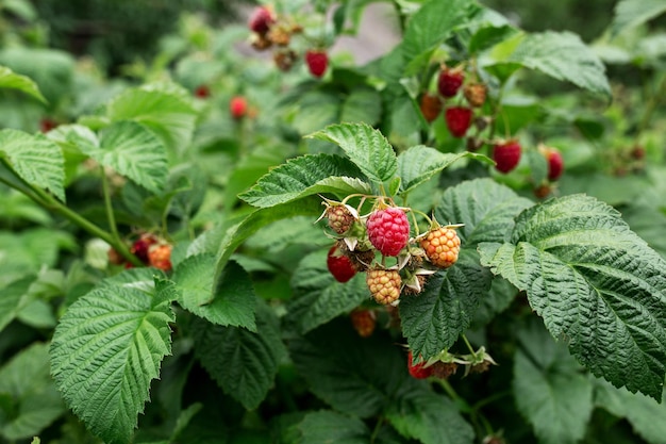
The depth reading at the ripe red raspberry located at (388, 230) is 16 inches.
